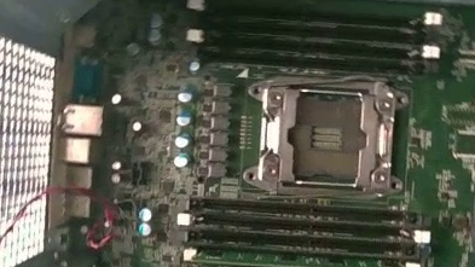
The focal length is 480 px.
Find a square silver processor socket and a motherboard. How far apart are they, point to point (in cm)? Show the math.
Square silver processor socket: at (328, 128), depth ≈ 31.3 cm
Motherboard: at (299, 145), depth ≈ 31.2 cm
Offset in the image plane ≈ 2.2 cm
Depth offset = 31.3 - 31.2 = 0.1 cm
Straight-line distance = √(offset in the image plane² + depth offset²) = √(2.2² + 0.1²) = 2.2 cm
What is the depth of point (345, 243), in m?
0.313
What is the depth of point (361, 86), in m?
0.313
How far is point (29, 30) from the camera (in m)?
0.241
